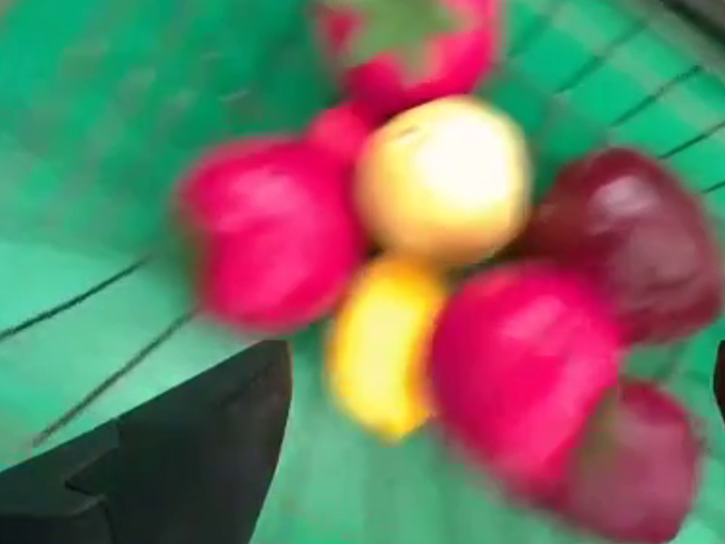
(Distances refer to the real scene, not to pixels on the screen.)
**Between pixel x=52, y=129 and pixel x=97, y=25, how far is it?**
~4.4 cm

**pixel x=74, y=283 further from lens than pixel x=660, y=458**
Yes

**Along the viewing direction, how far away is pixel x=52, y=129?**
~25.8 cm

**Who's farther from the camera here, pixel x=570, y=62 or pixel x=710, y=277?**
Pixel x=570, y=62

